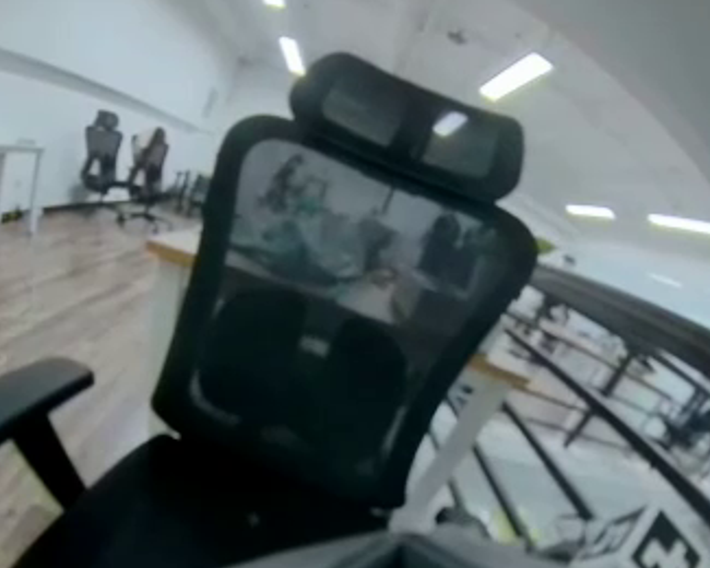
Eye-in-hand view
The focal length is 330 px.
1. Which one is closer to the lens, the spot at pixel column 636, row 247 or the chair seen at column 298, row 392, in this image?
[A] the spot at pixel column 636, row 247
[B] the chair seen at column 298, row 392
B
2. Now determine: the spot at pixel column 560, row 276 or the spot at pixel column 188, row 158, which is farther from the camera?
[A] the spot at pixel column 560, row 276
[B] the spot at pixel column 188, row 158
B
3. the depth at the spot at pixel column 394, row 304?
[A] 100 cm
[B] 433 cm
[C] 209 cm
[D] 48 cm
D
4. What's the distance from my viewpoint to the spot at pixel column 413, row 512?
[A] 72 cm
[B] 19 cm
[C] 9 cm
[D] 37 cm
A
